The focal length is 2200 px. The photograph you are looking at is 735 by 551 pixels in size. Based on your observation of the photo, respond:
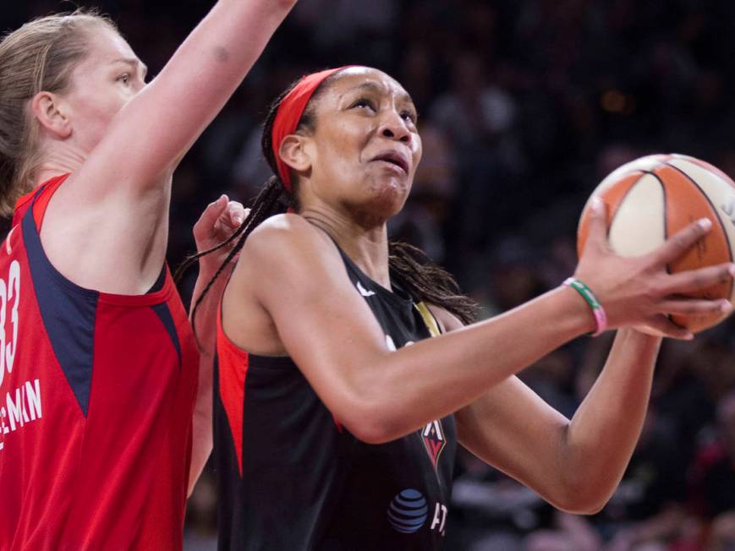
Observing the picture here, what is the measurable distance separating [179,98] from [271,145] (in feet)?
2.65

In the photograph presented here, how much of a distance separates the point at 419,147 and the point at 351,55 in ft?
49.5

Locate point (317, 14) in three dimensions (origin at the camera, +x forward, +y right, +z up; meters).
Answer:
(21.72, -0.49, 2.58)

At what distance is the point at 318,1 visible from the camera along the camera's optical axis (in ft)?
71.8

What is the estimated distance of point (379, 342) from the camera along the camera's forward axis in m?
4.48

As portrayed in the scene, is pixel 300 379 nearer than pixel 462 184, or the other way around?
pixel 300 379

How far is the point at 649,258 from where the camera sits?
165 inches

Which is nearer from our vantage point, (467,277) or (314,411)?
(314,411)

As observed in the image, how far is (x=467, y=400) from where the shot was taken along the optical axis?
4.36 m

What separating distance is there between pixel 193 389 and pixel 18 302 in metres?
0.50

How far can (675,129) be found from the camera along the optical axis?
779 inches

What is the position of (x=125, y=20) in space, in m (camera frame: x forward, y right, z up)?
(21.08, -2.32, 2.44)

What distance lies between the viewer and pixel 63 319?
17.5 ft

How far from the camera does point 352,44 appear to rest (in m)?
20.9

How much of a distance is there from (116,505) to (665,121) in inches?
598

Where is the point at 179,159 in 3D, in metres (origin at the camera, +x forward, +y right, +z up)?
(5.40, -0.46, 0.29)

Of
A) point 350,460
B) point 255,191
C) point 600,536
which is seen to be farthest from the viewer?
point 255,191

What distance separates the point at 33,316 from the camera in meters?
5.42

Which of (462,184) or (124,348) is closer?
(124,348)

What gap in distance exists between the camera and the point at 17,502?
5.53m

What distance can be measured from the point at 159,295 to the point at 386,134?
689 mm

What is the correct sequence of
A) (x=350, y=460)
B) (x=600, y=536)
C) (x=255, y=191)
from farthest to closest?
(x=255, y=191), (x=600, y=536), (x=350, y=460)

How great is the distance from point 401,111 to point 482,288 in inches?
466
